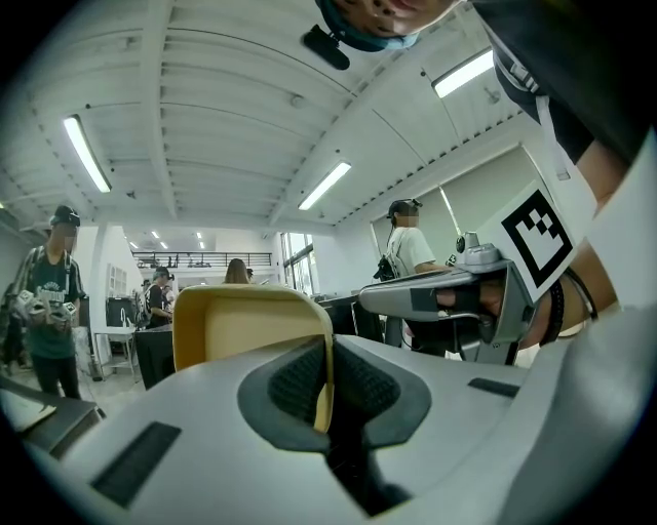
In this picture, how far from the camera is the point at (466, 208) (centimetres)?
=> 230.8
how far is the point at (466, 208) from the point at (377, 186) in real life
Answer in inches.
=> 75.2
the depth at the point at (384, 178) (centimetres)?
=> 300.8
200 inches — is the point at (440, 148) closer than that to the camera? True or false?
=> True
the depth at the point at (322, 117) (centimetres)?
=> 153.7
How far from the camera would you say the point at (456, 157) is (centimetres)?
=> 212.8
